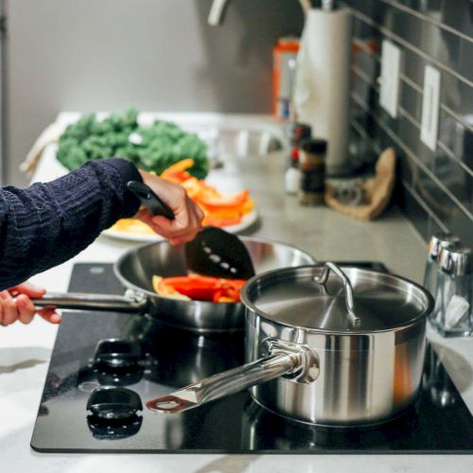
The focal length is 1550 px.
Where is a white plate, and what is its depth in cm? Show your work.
Location: (157, 237)
Opposite edges: (102, 234), (255, 220)
Size in pixels = sqrt((255 - 102)^2 + (234 - 220)^2) = 154 px
Real size ≈ 23.7 cm
Distance = focal length * real size / size in pixels = 1550 * 23.7 / 154 = 238.5 cm
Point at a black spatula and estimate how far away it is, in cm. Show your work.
Location: (204, 244)
Opposite edges: (128, 184), (249, 277)
Size in pixels = sqrt((249 - 128)^2 + (277 - 184)^2) = 153 px
Real size ≈ 20.0 cm
Distance = focal length * real size / size in pixels = 1550 * 20.0 / 153 = 202.6 cm
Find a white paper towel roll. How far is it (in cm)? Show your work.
Location: (326, 82)
Opposite edges: (323, 10), (330, 173)
Size in pixels = sqrt((330 - 323)^2 + (173 - 10)^2) = 163 px
Real size ≈ 28.6 cm
Distance = focal length * real size / size in pixels = 1550 * 28.6 / 163 = 272.0 cm
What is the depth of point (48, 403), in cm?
177.1
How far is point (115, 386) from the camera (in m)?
1.82
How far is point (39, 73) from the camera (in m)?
3.15
